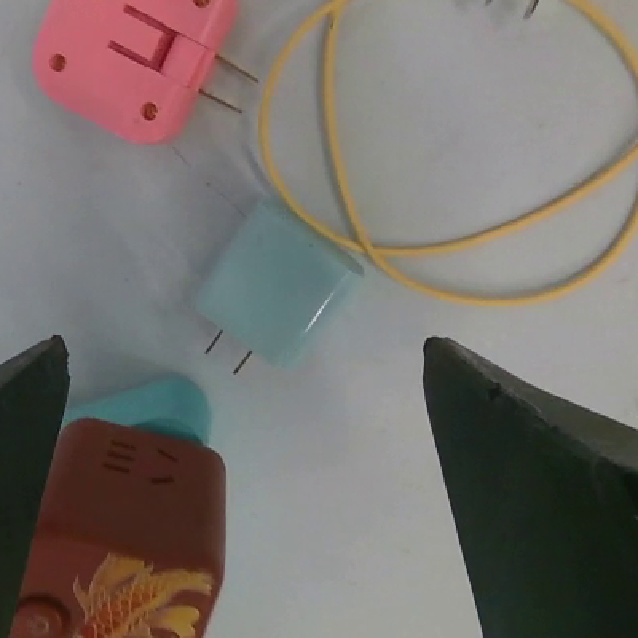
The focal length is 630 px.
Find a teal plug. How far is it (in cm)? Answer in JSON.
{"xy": [279, 283], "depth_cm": 20.5}
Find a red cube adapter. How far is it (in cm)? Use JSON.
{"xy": [141, 11], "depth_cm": 20.4}
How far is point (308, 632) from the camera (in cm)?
25.8
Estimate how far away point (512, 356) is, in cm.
22.1
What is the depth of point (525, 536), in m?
0.094
